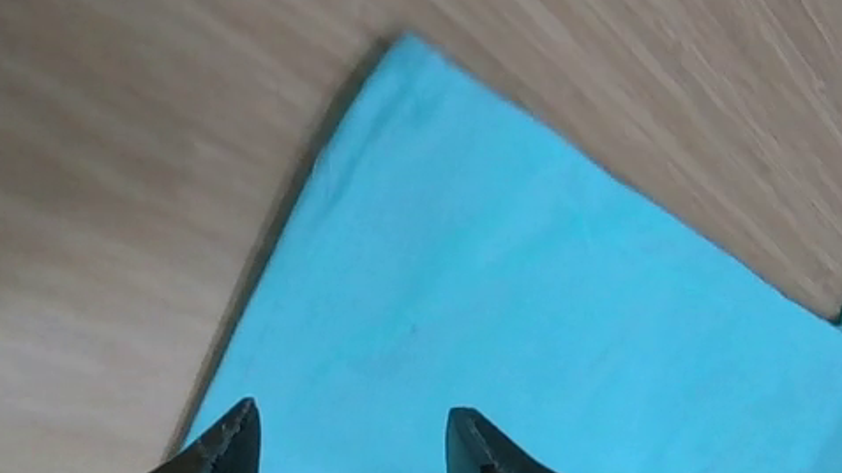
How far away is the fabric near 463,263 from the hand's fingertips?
11.6 cm
